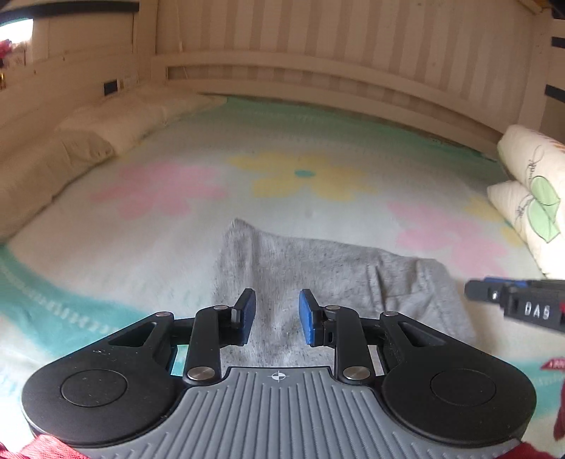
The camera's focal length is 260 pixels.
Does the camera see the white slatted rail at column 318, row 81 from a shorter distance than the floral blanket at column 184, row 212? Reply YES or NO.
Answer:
NO
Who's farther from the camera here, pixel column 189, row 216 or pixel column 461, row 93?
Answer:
Pixel column 461, row 93 is farther.
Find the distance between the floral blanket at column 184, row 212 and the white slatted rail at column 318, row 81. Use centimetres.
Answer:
Somewhere around 91.2 cm.
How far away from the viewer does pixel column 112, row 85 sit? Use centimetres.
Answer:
Roughly 85.9 cm.
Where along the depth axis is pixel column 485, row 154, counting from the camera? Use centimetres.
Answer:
Depth: 97.9 cm.
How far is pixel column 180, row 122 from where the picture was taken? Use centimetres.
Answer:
The camera is 88.0 cm from pixel column 180, row 122.
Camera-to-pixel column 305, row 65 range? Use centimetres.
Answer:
Close to 94.9 cm.
